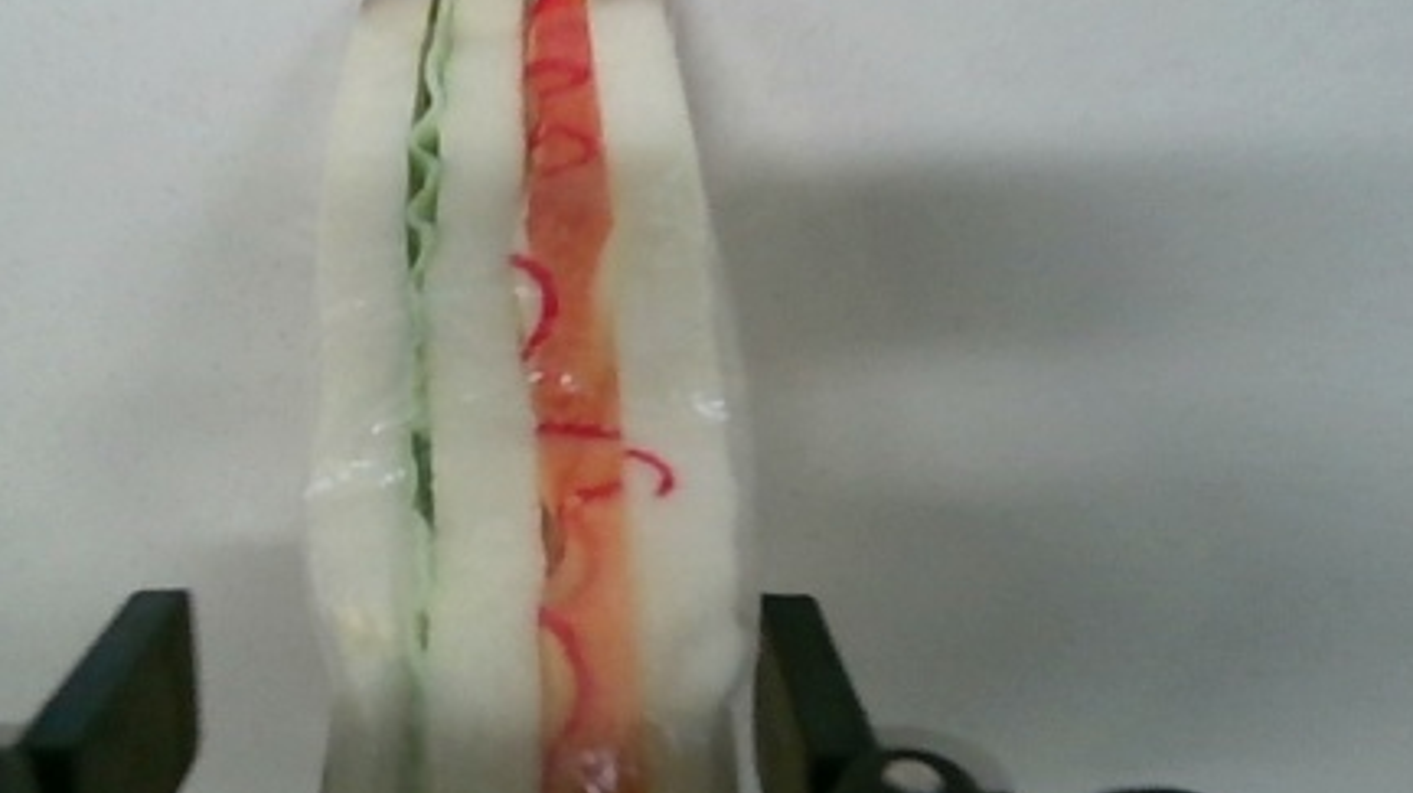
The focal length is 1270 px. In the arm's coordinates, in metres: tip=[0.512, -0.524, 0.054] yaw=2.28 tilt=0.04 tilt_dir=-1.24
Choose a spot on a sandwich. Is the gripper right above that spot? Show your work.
Sandwich: at (520, 478)
Spot straight below the gripper: (482, 637)
Error right in the image ≈ 0.006 m
Error up in the image ≈ 0.027 m
Image right, in the arm's axes = (cos(yaw), sin(yaw)) = (cos(2.28), sin(2.28)) = (-0.651, 0.759)
Image up, in the arm's axes = (-sin(yaw), cos(yaw)) = (-0.759, -0.651)
Move = error right × image right + error up × image up = 0.006 × (-0.651, 0.759) + 0.027 × (-0.759, -0.651) = (-0.024, -0.013) m
New position = tip + move = (0.512, -0.524) + (-0.024, -0.013) = (0.488, -0.537) m
Length of the move = √((-0.024)² + (-0.013)²) = 0.027 m
Lined up (within 0.02 m)? 0.027 ≥ 0.02, so no
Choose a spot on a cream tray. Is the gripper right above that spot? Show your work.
Cream tray: at (1156, 86)
Spot straight below the gripper: (482, 637)
Error right in the image ≈ 0.102 m
Error up in the image ≈ 0.068 m
Image right, in the arm's axes = (cos(yaw), sin(yaw)) = (cos(2.28), sin(2.28)) = (-0.651, 0.759)
Image up, in the arm's axes = (-sin(yaw), cos(yaw)) = (-0.759, -0.651)
Move = error right × image right + error up × image up = 0.102 × (-0.651, 0.759) + 0.068 × (-0.759, -0.651) = (-0.118, 0.033) m
New position = tip + move = (0.512, -0.524) + (-0.118, 0.033) = (0.394, -0.491) m
Length of the move = √((-0.118)² + 0.033²) = 0.123 m
Lined up (within 0.02 m)? 0.123 ≥ 0.02, so no
